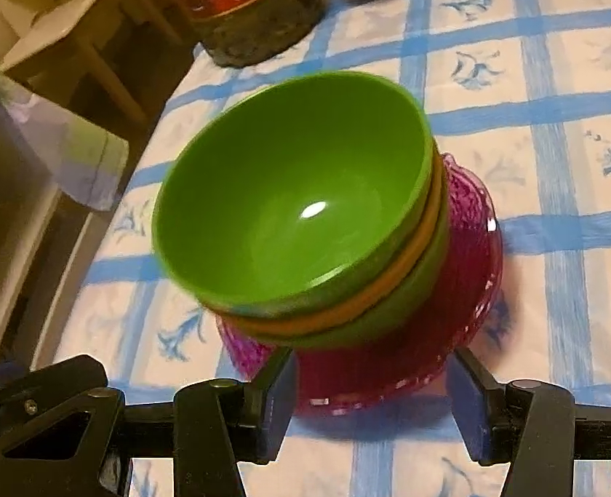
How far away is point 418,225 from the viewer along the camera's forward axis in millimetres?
242

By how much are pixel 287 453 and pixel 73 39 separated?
55.61 inches

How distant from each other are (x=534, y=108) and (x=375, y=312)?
24.4 centimetres

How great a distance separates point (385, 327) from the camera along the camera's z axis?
27.5 centimetres

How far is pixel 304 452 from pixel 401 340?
0.096m

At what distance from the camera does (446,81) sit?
451 millimetres

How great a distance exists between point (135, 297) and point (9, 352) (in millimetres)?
578

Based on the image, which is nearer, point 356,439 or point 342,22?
point 356,439

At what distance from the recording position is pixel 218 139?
1.046 ft

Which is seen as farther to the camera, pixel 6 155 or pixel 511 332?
pixel 6 155

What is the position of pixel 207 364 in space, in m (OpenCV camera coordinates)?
(-0.073, 0.085, 0.392)

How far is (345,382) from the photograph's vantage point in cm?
29.5

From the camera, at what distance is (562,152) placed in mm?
358

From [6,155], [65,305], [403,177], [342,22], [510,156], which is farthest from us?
[6,155]

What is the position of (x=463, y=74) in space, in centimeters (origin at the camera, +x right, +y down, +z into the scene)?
(13.6, -15.2, 44.6)

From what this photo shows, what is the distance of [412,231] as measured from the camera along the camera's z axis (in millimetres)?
237

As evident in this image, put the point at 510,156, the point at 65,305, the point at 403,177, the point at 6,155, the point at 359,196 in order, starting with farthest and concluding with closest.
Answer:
1. the point at 6,155
2. the point at 65,305
3. the point at 510,156
4. the point at 359,196
5. the point at 403,177

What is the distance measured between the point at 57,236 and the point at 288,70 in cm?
67.2

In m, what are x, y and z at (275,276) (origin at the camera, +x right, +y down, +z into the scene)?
(-0.018, 0.016, 0.320)

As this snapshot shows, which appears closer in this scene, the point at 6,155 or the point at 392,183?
the point at 392,183

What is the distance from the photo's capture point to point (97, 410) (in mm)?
88

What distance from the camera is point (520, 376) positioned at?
28.7cm

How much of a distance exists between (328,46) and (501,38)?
0.191 m
